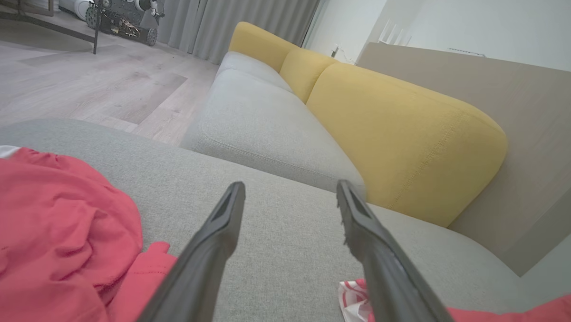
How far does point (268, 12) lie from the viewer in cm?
325.1

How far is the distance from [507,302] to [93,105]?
5.199ft

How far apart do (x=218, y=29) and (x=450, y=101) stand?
334.8 centimetres

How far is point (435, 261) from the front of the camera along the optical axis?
1.281ft

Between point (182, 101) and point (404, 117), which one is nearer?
point (404, 117)

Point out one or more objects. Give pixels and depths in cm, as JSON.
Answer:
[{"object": "wheeled machine", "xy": [122, 15], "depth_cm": 248.6}, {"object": "wooden floor", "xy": [79, 81], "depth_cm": 125.1}]

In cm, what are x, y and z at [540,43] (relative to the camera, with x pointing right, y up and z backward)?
(108.8, 50.5, -91.8)

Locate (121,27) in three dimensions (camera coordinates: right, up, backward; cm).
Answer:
(-176.8, 143.6, -249.3)

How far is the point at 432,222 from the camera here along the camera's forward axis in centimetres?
74.9

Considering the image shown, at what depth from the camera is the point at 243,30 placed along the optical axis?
2.595 metres

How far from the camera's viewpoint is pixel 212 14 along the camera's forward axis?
314.4 centimetres

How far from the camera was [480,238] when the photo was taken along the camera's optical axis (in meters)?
0.710

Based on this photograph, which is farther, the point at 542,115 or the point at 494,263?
the point at 542,115

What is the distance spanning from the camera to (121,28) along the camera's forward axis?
2.493 meters

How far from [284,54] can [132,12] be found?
1.735 m

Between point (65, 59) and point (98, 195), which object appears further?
point (65, 59)

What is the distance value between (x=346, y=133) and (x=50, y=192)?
0.973 metres

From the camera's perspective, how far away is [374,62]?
159.3 centimetres
